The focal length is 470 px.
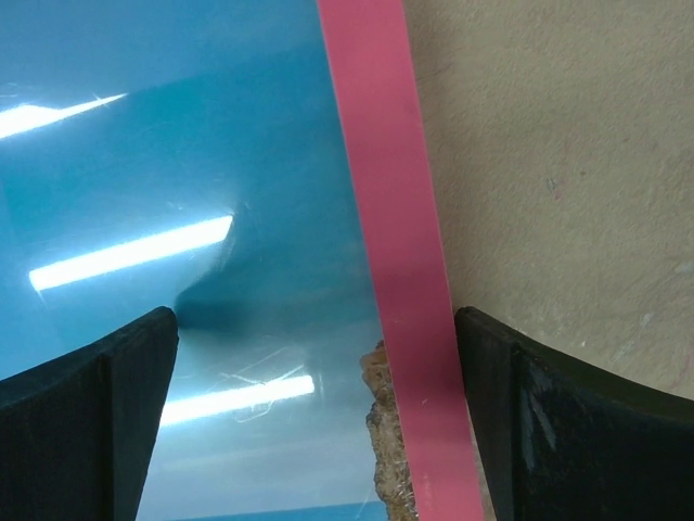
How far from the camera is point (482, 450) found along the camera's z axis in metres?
0.127

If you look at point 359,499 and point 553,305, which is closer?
point 553,305

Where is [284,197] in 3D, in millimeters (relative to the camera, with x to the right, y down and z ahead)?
(-20, -20, 149)

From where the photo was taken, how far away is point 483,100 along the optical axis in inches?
5.47

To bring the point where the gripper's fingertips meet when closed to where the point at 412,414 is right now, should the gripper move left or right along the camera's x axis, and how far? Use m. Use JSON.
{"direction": "right", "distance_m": 0.031}

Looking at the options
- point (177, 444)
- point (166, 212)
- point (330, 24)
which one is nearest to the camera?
point (330, 24)

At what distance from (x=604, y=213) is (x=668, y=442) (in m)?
0.100

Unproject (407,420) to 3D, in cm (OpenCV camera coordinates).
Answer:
(1.9, 5.2, 15.4)

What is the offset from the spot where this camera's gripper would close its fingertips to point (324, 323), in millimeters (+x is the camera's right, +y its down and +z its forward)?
(2, 4, 12)

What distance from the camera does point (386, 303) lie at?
0.145 m

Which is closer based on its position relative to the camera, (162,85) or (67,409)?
(67,409)

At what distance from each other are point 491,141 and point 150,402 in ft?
0.398

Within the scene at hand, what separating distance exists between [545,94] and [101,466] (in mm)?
147

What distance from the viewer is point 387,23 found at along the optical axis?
12.6 cm

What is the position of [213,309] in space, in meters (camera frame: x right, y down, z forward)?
(-0.047, 0.017, 0.161)

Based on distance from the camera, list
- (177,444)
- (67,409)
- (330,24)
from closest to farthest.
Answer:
(67,409)
(330,24)
(177,444)

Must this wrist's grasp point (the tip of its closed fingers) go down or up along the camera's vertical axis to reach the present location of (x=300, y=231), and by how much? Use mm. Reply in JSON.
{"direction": "up", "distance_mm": 27}

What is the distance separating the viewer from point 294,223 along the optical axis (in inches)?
5.98

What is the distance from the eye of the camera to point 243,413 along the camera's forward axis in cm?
17.0

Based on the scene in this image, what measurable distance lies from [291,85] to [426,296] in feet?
0.246

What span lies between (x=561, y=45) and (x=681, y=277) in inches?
3.12

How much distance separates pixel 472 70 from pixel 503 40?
1.1 cm

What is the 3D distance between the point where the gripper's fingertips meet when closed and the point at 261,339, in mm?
26

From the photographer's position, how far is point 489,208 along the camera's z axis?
0.146 m

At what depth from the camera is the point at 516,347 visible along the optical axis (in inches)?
4.22

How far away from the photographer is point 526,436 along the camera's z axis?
10.1 centimetres

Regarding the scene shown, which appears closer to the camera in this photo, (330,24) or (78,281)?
(330,24)
